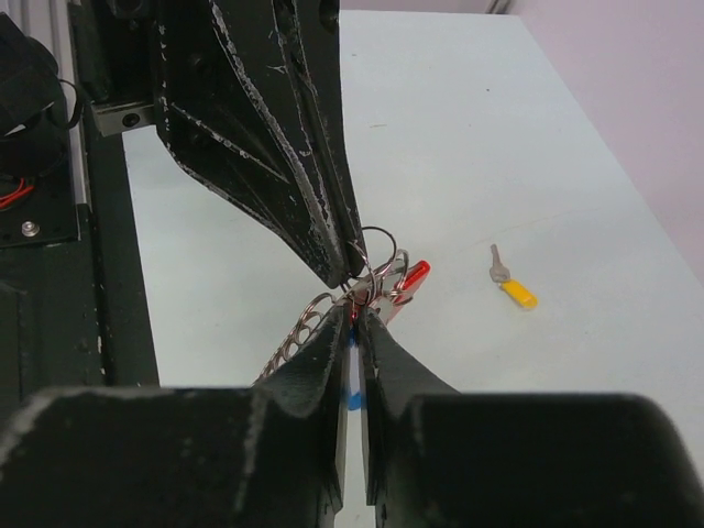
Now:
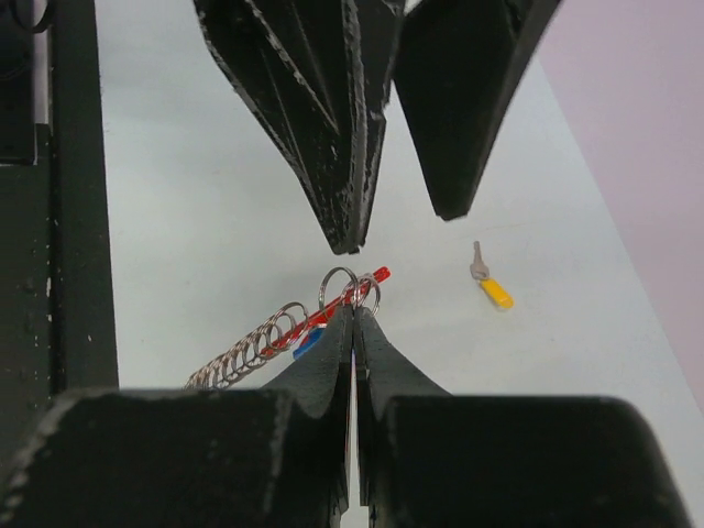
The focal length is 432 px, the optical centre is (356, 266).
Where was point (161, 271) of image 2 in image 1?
[192, 316]
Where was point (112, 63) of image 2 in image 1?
[134, 139]
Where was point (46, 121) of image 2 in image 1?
[85, 200]
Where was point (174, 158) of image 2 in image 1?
[194, 214]
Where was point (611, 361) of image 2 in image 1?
[656, 347]
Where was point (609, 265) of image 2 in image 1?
[645, 246]
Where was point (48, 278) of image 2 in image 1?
[99, 337]
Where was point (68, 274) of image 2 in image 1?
[115, 330]
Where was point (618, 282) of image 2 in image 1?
[657, 262]
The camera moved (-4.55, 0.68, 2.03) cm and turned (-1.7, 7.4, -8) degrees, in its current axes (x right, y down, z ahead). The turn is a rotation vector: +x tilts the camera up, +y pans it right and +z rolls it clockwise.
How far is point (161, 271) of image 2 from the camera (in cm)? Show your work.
Match in image 1: (192, 316)
Lens distortion: small
Without the rotation = (192, 316) rotated by (1.7, -7.4, 8) degrees = (120, 277)
Parallax in x = 120 - 161 = -41 px
Pixels from centre = 120 - 356 = -236 px
Depth = (focal length * move right - pixels from centre * move ahead) / parallax = (432 * (-4.55) - (-236) * 2.03) / (-41) = (-1965.6 - (-479.08)) / (-41) = -1486.52 / (-41) = 36.3 cm
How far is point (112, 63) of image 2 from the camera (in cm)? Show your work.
Match in image 1: (134, 139)
Lens distortion: small
Without the rotation = (134, 139) rotated by (1.7, -7.4, 8) degrees = (79, 78)
Parallax in x = 79 - 112 = -33 px
Pixels from centre = 79 - 356 = -277 px
Depth = (focal length * move right - pixels from centre * move ahead) / parallax = (432 * (-4.55) - (-277) * 2.03) / (-33) = (-1965.6 - (-562.31)) / (-33) = -1403.29 / (-33) = 42.5 cm
